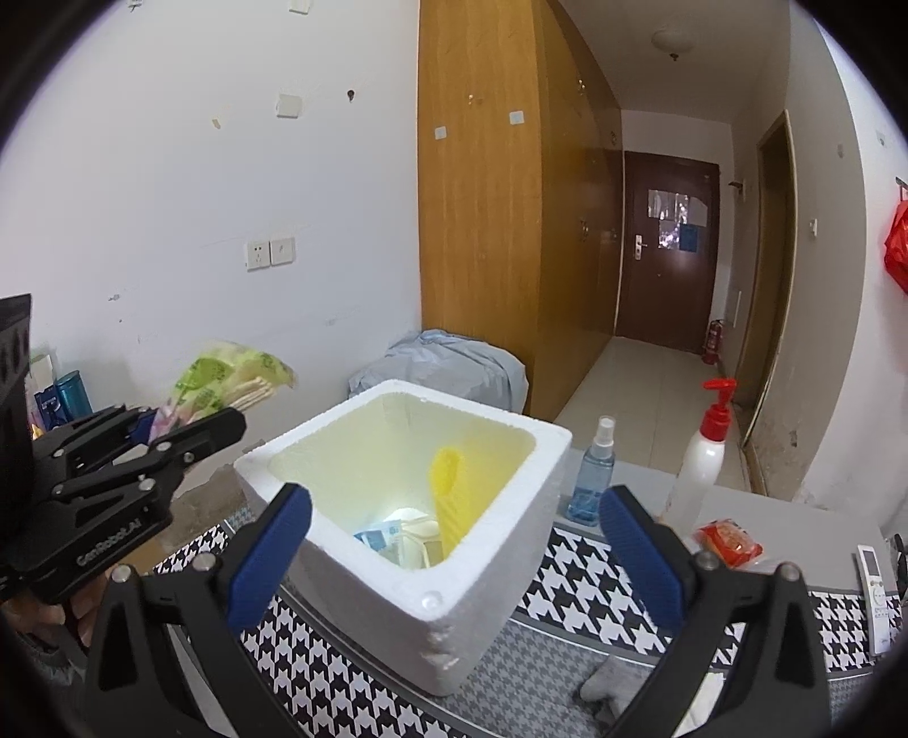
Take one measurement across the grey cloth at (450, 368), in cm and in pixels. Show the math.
Physical span ≈ 62.1 cm
Opposite edges: (376, 361), (525, 376)
Apparent span = sqrt((525 - 376)^2 + (376 - 361)^2) = 150 px
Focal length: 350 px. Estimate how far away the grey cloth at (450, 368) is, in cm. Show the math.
Distance = focal length * physical span / apparent span = 350 * 62.1 / 150 = 144.9 cm
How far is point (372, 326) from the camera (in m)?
1.422
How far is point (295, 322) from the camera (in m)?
1.101
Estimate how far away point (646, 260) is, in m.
3.014
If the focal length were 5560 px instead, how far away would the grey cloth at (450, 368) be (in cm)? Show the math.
Distance = focal length * physical span / apparent span = 5560 * 62.1 / 150 = 2301.8 cm
